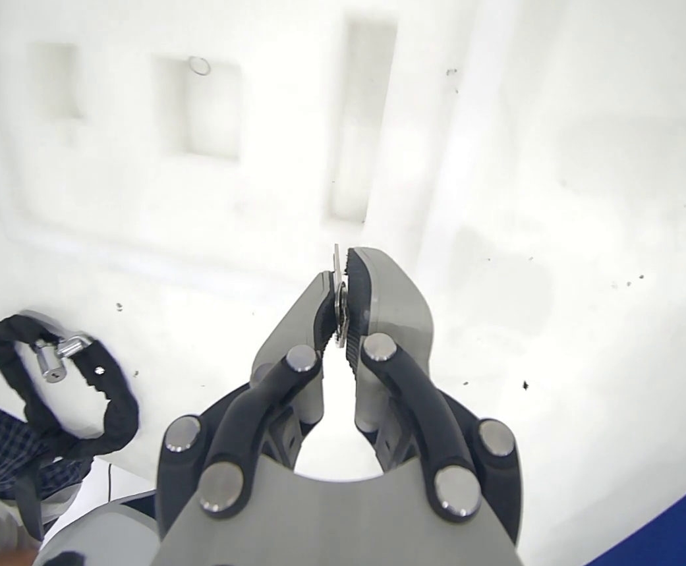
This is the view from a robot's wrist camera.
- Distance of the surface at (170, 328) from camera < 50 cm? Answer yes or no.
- yes
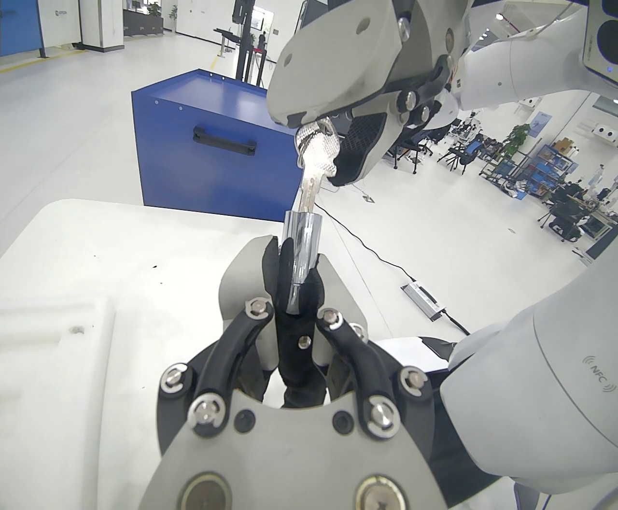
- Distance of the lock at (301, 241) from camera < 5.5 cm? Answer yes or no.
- no
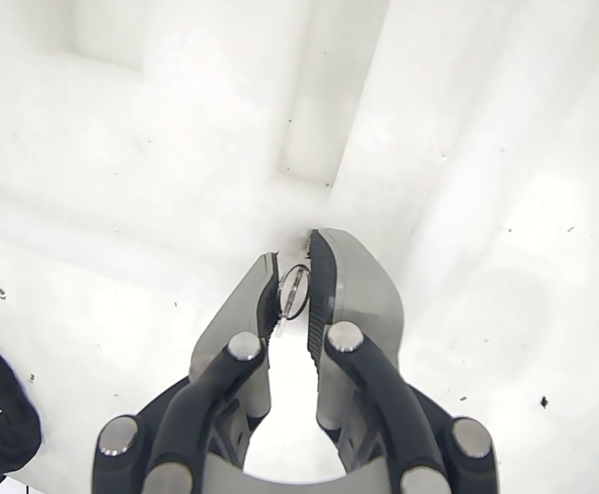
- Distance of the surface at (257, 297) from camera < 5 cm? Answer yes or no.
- no
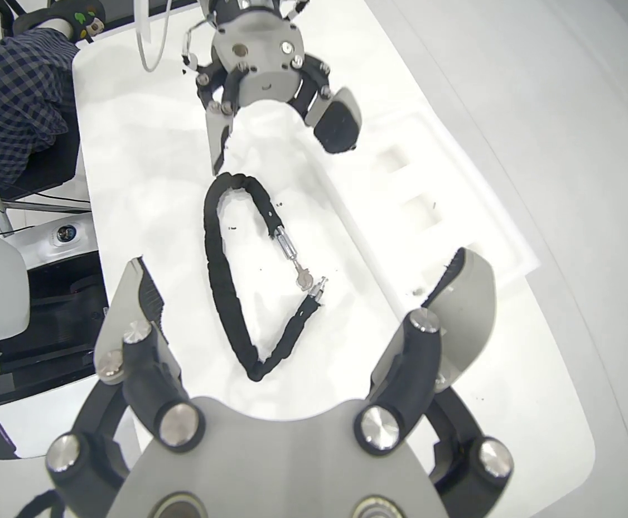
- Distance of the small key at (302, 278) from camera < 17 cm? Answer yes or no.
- no
